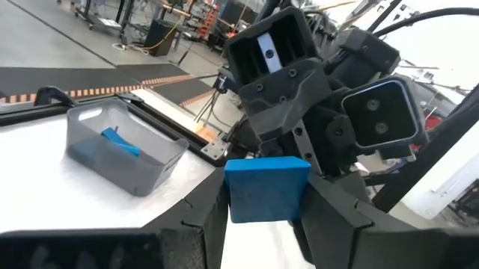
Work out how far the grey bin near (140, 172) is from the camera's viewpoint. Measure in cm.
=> 41.4 centimetres
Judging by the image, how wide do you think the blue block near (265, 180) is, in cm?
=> 2.9 centimetres
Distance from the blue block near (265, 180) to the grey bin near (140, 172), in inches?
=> 14.8 inches
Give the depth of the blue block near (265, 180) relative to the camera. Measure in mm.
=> 87 millimetres
